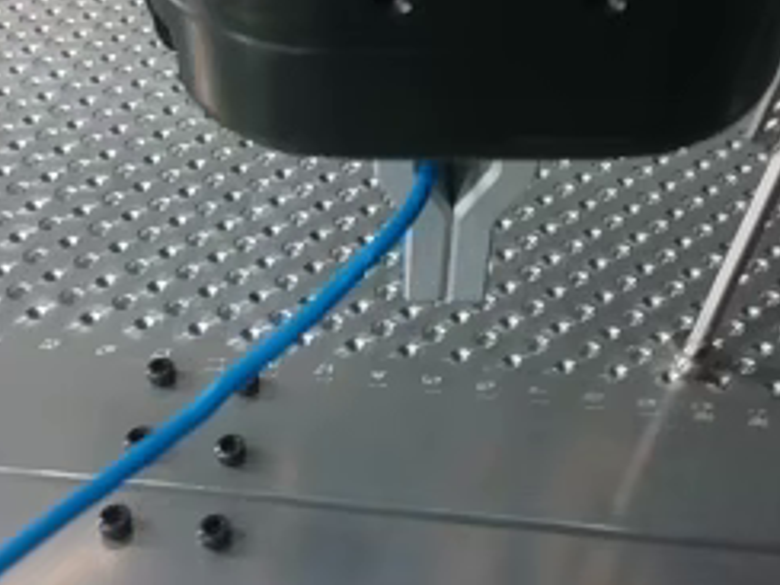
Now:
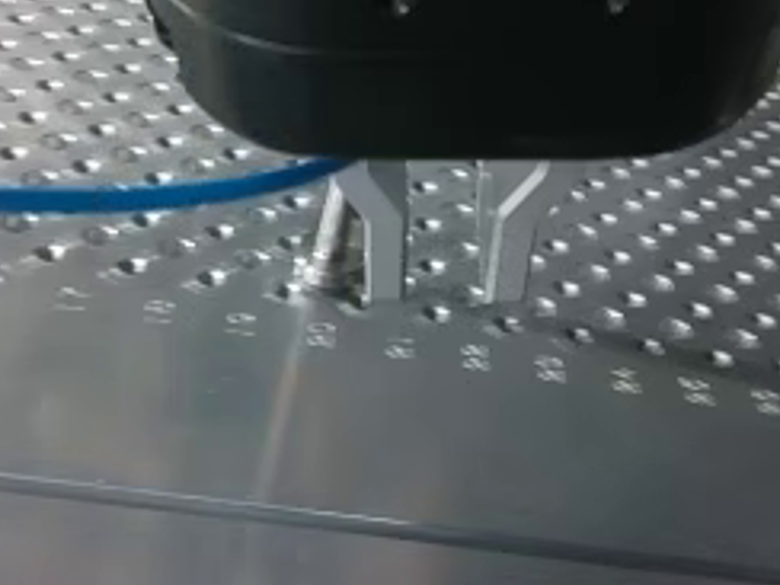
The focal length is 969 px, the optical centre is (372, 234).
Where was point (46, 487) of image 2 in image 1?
[576, 527]
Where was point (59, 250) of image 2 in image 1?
[517, 358]
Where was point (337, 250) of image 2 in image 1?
[704, 348]
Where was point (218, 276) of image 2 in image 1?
[622, 369]
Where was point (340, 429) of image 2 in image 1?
[735, 480]
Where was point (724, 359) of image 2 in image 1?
out of view
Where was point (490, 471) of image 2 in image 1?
out of view
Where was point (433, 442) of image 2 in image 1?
out of view
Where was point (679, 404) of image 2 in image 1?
out of view
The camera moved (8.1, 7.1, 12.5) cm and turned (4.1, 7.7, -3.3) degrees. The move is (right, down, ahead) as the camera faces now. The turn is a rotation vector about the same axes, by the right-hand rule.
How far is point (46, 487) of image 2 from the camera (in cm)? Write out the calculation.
In image 1: (576, 527)
Lens distortion: small
With the camera's turn undone = (576, 527) rotated by (-4.1, -7.7, 3.3) degrees = (427, 606)
Shift in x = 427 - 46 = 381 px
Pixels from centre = 427 - 372 = 55 px
Depth = (focal length * move right - pixels from centre * move ahead) / shift = (969 * 8.1 - 55 * 12.5) / 381 = (7848.9 - 687.5) / 381 = 7161.4 / 381 = 18.8 cm
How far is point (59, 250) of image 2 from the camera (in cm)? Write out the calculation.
In image 1: (517, 358)
Lens distortion: small
With the camera's turn undone = (517, 358) rotated by (-4.1, -7.7, 3.3) degrees = (377, 432)
Shift in x = 377 - 59 = 318 px
Pixels from centre = 377 - 372 = 5 px
Depth = (focal length * move right - pixels from centre * move ahead) / shift = (969 * 8.1 - 5 * 12.5) / 318 = (7848.9 - 62.5) / 318 = 7786.4 / 318 = 24.5 cm
